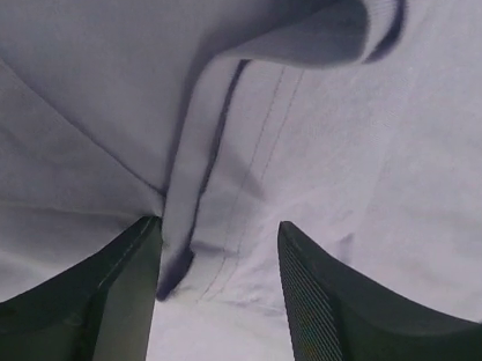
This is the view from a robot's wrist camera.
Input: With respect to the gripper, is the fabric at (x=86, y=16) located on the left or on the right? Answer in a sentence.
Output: To reach the fabric at (x=86, y=16), the hand has to go left.
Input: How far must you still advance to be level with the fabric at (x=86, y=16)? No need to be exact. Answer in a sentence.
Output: The along-axis distance from the fingertips to the fabric at (x=86, y=16) works out to 15mm.
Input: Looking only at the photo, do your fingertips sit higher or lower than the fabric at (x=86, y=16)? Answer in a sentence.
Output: In the photo, the fingertips appear lower than the fabric at (x=86, y=16).
